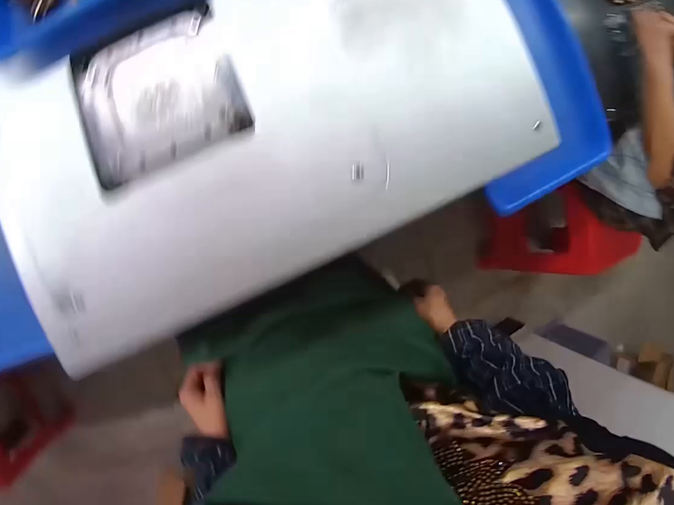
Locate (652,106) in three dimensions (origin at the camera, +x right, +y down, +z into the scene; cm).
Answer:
(49.3, -21.8, 37.9)

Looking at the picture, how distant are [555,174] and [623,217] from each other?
1.326 feet

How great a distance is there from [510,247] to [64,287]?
1010mm

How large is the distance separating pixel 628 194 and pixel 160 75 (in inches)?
30.84

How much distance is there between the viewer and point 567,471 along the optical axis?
0.418 feet

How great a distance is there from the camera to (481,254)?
3.888 ft

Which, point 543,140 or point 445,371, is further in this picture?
point 445,371

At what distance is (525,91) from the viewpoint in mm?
225

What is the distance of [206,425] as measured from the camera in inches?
15.15

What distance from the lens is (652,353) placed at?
4.247 ft

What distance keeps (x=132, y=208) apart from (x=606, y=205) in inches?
32.32

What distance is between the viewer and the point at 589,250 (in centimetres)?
76.8

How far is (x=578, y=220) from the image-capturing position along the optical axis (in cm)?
74.6

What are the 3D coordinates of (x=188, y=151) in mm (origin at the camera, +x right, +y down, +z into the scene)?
(-83, -54, 187)

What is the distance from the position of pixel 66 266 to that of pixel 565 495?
11.25 inches

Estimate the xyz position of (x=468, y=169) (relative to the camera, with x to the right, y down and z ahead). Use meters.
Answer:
(0.084, -0.053, 0.221)

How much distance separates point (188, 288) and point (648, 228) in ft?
2.620

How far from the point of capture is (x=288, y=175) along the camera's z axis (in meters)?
0.198

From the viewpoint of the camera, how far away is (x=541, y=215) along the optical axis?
4.988 ft
